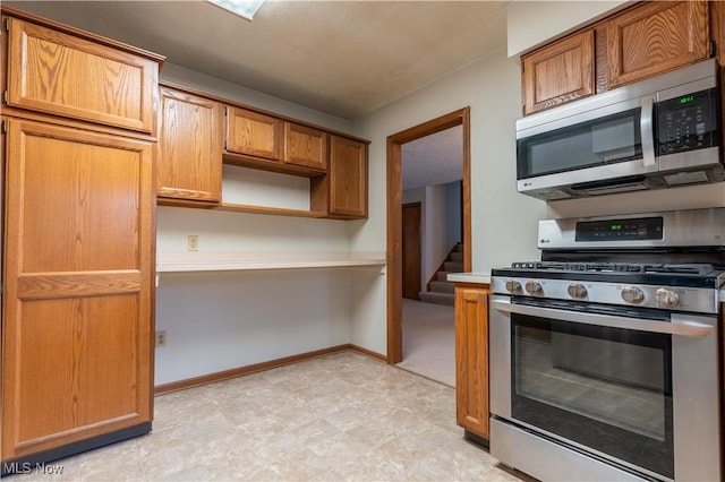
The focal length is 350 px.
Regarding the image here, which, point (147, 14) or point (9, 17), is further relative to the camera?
point (147, 14)

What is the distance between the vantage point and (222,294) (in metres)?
2.81

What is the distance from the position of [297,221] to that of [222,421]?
5.74 feet

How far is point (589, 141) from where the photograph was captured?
1585mm

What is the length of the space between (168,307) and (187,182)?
0.93 metres

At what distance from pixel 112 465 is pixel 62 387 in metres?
0.44

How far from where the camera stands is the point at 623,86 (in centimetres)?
152

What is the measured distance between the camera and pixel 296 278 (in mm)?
3242

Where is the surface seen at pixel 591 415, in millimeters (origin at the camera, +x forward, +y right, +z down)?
(1358, 896, 684)

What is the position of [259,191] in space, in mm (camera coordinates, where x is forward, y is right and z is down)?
(3012, -888, -427)

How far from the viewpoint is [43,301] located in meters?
1.64

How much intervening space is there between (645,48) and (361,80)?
186 cm

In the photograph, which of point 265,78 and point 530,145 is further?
point 265,78

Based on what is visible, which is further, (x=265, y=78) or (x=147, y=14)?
(x=265, y=78)

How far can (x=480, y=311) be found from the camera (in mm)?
1746

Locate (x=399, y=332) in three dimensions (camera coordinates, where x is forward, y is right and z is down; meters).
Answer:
(3.21, 0.34, 0.84)

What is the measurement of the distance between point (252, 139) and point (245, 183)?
1.37ft

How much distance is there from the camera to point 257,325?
300 centimetres

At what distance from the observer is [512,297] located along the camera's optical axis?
159 centimetres

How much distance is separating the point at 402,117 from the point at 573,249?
1873mm

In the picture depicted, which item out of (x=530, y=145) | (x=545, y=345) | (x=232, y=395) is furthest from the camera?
(x=232, y=395)

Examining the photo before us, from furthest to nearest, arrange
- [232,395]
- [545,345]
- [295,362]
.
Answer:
[295,362]
[232,395]
[545,345]

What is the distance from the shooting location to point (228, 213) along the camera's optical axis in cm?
285
